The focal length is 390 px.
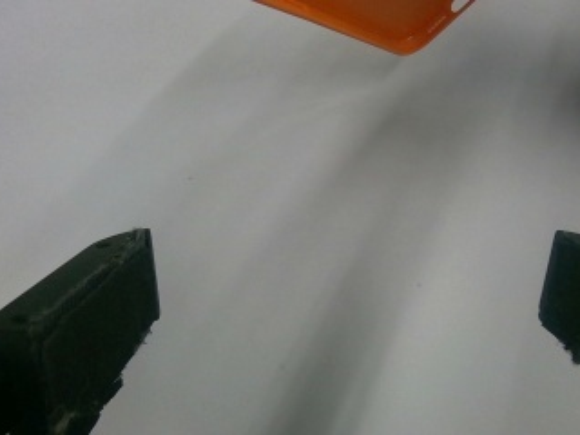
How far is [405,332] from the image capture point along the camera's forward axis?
0.17 metres

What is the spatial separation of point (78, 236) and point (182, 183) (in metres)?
0.05

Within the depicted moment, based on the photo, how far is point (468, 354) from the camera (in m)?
0.17

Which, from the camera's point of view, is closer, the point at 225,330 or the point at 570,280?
the point at 570,280

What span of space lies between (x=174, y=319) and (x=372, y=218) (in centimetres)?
10.5

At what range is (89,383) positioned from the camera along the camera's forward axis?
68 millimetres

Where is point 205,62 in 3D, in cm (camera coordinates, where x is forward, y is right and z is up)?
(24.7, -5.2, 9.6)

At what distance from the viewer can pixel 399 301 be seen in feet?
0.59

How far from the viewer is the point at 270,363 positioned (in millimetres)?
166

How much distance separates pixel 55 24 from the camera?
0.848ft

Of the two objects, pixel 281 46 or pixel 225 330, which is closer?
pixel 225 330

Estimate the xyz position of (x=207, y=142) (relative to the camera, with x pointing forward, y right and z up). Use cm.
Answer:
(21.9, -4.5, 4.1)

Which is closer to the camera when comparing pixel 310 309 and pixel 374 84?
pixel 310 309

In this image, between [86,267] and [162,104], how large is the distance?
17.8 cm

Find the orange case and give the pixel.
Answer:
(372, 17)

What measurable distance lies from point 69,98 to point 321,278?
0.17 m

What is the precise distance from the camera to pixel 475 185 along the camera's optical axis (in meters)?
0.21

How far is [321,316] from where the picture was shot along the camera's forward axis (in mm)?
176
